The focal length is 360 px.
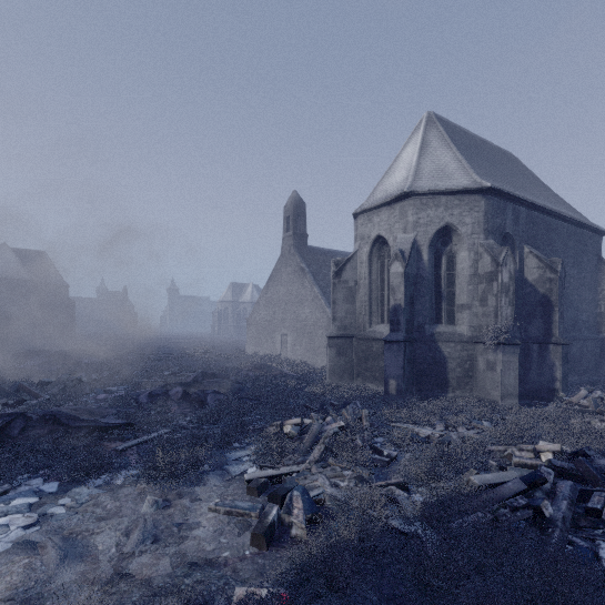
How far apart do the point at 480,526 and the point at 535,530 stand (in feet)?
3.47

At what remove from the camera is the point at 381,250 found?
48.1ft

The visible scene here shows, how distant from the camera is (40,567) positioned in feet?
12.4

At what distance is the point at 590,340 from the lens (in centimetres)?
1642

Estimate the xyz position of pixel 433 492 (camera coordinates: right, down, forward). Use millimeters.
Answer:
(1903, 2754, 4990)

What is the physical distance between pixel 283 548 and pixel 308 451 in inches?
105

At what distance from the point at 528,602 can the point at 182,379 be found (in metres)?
13.7

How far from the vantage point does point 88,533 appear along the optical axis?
443cm

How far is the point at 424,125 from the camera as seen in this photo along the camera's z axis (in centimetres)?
1550

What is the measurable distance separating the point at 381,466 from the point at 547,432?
447 centimetres

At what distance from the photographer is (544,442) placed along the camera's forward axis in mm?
7109

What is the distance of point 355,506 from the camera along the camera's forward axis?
4667mm

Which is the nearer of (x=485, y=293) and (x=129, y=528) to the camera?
(x=129, y=528)

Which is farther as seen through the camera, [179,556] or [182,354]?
[182,354]

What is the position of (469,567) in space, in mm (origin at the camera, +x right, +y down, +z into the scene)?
(1672, 2660, 3409)

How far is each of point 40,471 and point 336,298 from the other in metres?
11.1

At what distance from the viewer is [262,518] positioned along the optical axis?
457 cm

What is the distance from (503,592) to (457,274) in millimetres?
11139

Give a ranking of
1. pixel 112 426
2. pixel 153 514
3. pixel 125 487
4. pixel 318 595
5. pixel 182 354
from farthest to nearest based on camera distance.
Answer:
1. pixel 182 354
2. pixel 112 426
3. pixel 125 487
4. pixel 153 514
5. pixel 318 595

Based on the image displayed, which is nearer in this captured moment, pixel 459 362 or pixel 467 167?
pixel 459 362

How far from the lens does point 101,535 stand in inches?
173

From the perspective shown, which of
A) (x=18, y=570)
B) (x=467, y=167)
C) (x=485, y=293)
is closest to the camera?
(x=18, y=570)

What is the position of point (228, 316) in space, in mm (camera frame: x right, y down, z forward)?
(-16635, 3387, 80077)
